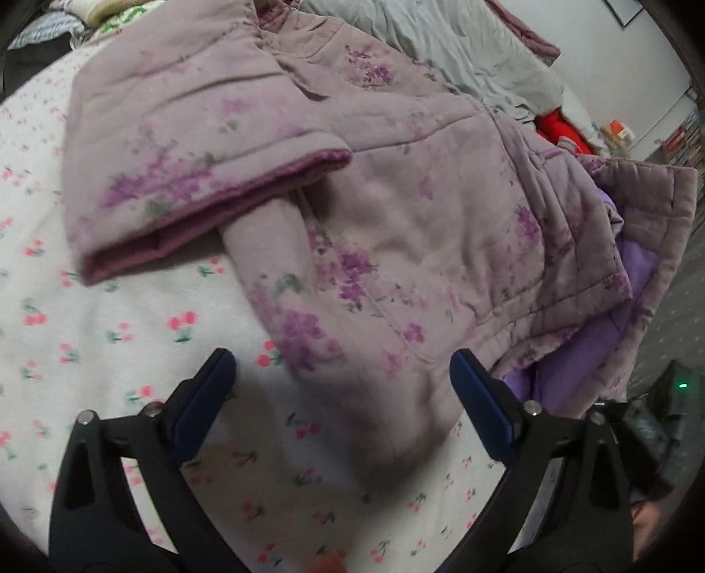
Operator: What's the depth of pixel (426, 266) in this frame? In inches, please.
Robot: It's about 6.5 in away.
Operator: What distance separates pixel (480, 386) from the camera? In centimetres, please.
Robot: Roughly 7.9 cm.
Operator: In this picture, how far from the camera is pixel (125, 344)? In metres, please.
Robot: Looks like 0.085 m.
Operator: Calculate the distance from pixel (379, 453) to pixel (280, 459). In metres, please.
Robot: Straight line: 0.046 m.
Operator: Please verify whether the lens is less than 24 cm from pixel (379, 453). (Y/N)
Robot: Y
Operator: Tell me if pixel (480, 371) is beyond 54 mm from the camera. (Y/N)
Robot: Y
